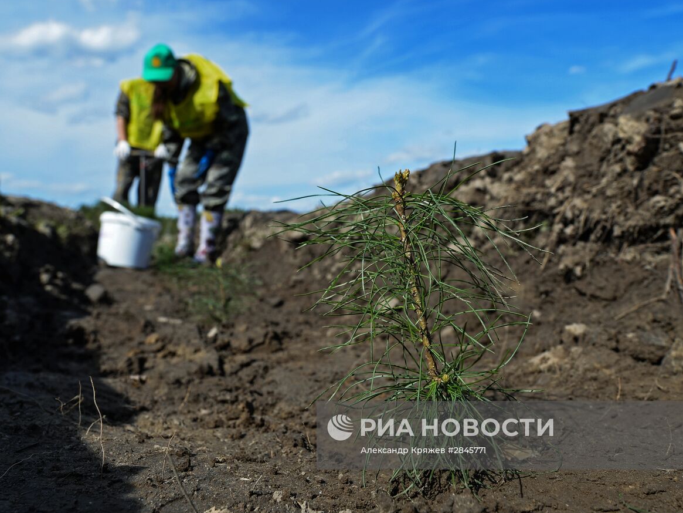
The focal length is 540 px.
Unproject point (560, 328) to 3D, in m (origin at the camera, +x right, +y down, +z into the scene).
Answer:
(1.33, 0.44, 3.36)

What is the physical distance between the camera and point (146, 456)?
201cm

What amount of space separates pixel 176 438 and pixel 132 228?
448 cm

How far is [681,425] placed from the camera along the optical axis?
7.34 feet

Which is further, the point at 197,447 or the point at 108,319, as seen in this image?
the point at 108,319

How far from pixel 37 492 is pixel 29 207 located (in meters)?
6.20

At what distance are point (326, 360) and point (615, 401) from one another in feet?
5.71

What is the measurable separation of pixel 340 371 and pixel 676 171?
2.48 m

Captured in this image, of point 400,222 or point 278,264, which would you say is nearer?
point 400,222

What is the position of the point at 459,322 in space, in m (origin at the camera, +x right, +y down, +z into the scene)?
(0.79, 0.44, 3.68)

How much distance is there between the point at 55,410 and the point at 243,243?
465cm

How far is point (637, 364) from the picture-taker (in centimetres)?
292

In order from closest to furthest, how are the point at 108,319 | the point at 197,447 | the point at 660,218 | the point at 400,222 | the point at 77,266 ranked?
1. the point at 400,222
2. the point at 197,447
3. the point at 660,218
4. the point at 108,319
5. the point at 77,266

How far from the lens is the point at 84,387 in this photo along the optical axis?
292cm

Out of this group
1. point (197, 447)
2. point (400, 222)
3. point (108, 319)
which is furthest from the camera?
point (108, 319)

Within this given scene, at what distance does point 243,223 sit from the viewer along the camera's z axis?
7.36 m

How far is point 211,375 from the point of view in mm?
3322

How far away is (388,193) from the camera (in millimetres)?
2784

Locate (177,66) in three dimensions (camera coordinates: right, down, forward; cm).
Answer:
(-184, -213, 601)

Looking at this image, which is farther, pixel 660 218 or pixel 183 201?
pixel 183 201

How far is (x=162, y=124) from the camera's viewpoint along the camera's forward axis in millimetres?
6648

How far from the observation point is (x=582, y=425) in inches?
89.4

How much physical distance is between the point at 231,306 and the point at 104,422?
238 centimetres
